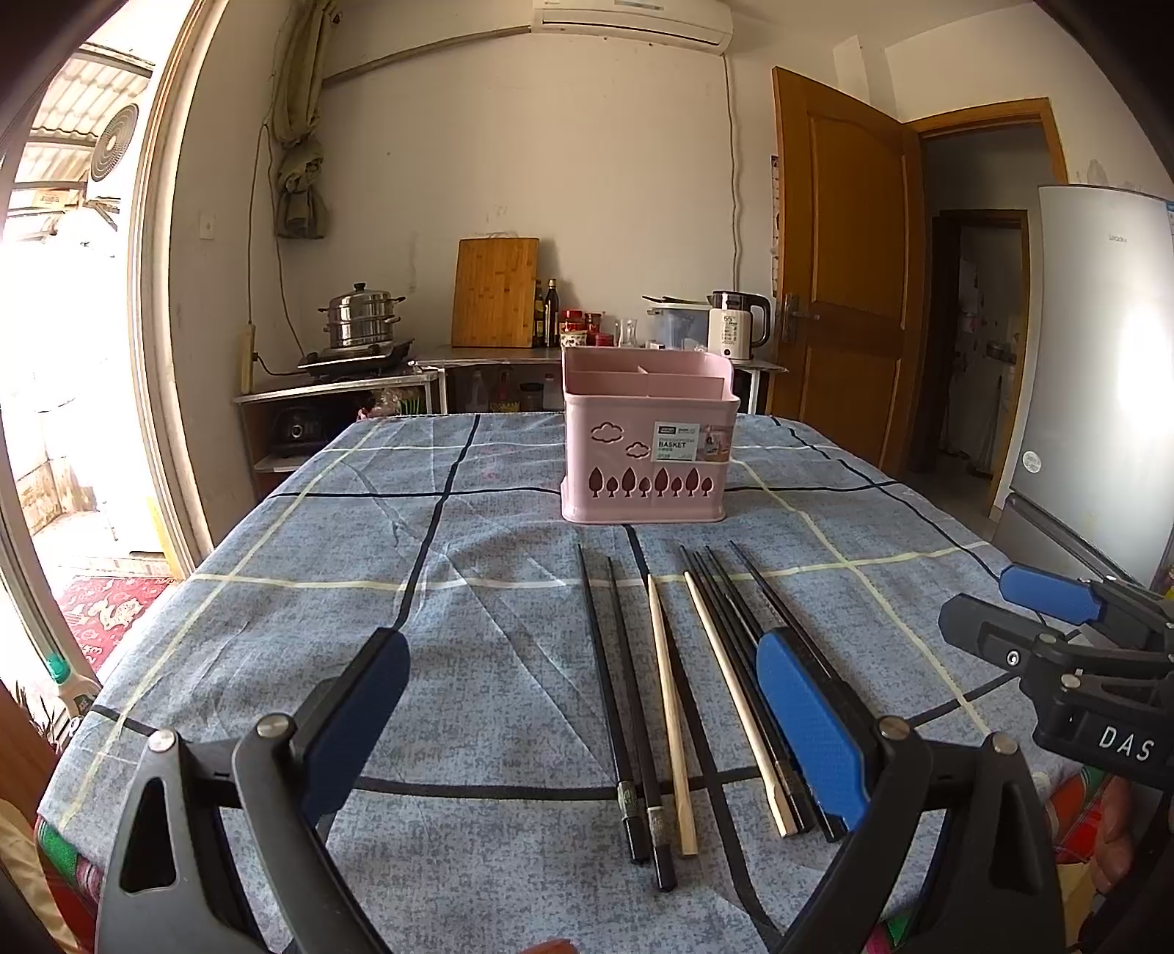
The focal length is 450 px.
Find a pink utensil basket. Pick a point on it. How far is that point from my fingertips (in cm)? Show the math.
Where the fingertips would meet: pixel (579, 622), depth ≈ 13.1 cm
Pink utensil basket: pixel (646, 448), depth ≈ 36.2 cm
Ahead = object depth − fingertip depth = 36.2 − 13.1 = 23.1 cm
Right of the fingertips ≈ 5.4 cm
Down from the fingertips ≈ -8.0 cm
Distance = √(ahead² + right² + down²) = √(23.1² + 5.4² + (-8.0)²) = 25.0 cm
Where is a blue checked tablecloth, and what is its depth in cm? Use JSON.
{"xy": [455, 660], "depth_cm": 22.8}
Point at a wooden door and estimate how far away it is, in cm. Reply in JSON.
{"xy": [844, 273], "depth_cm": 130.9}
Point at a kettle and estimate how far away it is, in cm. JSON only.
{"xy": [738, 323], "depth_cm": 127.6}
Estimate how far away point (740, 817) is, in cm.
14.4
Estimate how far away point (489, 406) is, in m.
1.618
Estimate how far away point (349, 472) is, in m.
0.465
